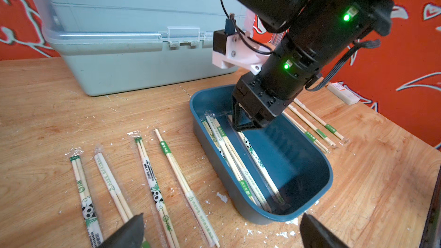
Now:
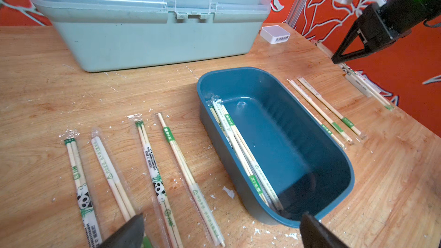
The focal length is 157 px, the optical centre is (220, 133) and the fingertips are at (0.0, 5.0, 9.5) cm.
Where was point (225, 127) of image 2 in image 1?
[217, 138]
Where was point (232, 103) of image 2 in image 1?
[224, 116]
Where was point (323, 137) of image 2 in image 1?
[304, 142]
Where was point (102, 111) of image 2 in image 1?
[104, 130]
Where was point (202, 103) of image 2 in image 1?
[194, 118]
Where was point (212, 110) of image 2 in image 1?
[205, 123]
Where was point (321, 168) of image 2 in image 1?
[305, 171]
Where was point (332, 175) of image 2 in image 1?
[315, 176]
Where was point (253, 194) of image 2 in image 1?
[243, 197]
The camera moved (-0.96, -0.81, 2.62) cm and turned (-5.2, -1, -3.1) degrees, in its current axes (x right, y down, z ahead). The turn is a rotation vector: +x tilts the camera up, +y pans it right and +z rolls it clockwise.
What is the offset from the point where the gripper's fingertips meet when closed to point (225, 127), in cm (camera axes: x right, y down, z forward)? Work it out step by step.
Match in image 1: (217, 138)
Lens distortion: small
With the camera's turn undone = (217, 138) rotated by (5.2, 1, 3.1) degrees = (220, 124)
Parallax in x = 220 - 225 = -5 px, too small to triangulate
Estimated depth ≈ 27.3 cm
Right of the camera = (x - centre x) × depth / focal length = (225 - 220) × 27.3 / 157 = 0.9 cm
Down from the camera = (y - centre y) × depth / focal length = (127 - 133) × 27.3 / 157 = -1.0 cm
Offset = (right, down, depth) - fingertips = (0.9, -1.0, 27.3) - (0.0, 5.0, 9.5) = (0.9, -6.0, 17.8) cm
Would the fingertips close on that exact spot? no
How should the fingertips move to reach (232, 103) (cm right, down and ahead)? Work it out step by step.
Match in image 1: (224, 116)
Lens distortion: small
With the camera's turn undone = (224, 116) rotated by (5.2, 1, 3.1) degrees = (228, 102)
Parallax in x = 228 - 232 = -4 px, too small to triangulate
Estimated depth ≈ 32.3 cm
Right of the camera ≈ 2.5 cm
Down from the camera ≈ -5.7 cm
Offset = (right, down, depth) - fingertips = (2.5, -5.7, 32.3) - (0.0, 5.0, 9.5) = (2.5, -10.7, 22.8) cm
Would the fingertips close on that exact spot? no
